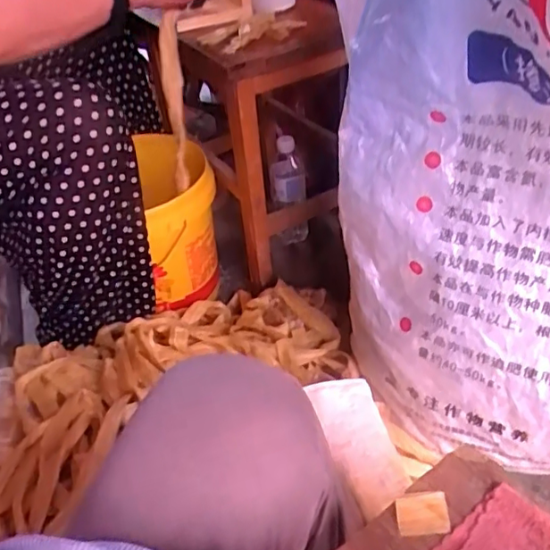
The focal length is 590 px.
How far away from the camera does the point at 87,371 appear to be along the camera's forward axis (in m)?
0.70

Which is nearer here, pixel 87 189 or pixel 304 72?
pixel 87 189

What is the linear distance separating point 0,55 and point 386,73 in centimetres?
36.9

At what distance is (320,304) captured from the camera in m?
0.91

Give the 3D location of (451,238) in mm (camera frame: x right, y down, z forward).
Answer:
(173, -35, 572)

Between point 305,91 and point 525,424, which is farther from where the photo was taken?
point 305,91

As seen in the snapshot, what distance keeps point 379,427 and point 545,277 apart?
0.22m

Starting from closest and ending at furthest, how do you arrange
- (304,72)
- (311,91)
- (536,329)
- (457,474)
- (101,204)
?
(457,474)
(536,329)
(101,204)
(304,72)
(311,91)

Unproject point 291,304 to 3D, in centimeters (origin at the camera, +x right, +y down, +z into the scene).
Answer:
(2.5, 4.4, 88.6)

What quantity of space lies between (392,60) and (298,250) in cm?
63.3

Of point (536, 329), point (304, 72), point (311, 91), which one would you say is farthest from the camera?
point (311, 91)

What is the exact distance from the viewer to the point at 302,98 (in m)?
1.09

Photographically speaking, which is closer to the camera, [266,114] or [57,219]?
[57,219]

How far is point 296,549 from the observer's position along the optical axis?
0.32 m

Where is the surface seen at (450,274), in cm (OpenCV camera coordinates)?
(17.3, 0.0, 57.5)

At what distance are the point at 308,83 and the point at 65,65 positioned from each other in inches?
16.32

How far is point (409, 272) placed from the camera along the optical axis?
2.039 ft

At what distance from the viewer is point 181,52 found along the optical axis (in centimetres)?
81.6

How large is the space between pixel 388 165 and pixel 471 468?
310 mm

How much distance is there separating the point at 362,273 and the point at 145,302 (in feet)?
1.12

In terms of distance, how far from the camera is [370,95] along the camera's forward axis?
548mm

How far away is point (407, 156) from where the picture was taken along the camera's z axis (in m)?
0.59

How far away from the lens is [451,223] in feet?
1.87
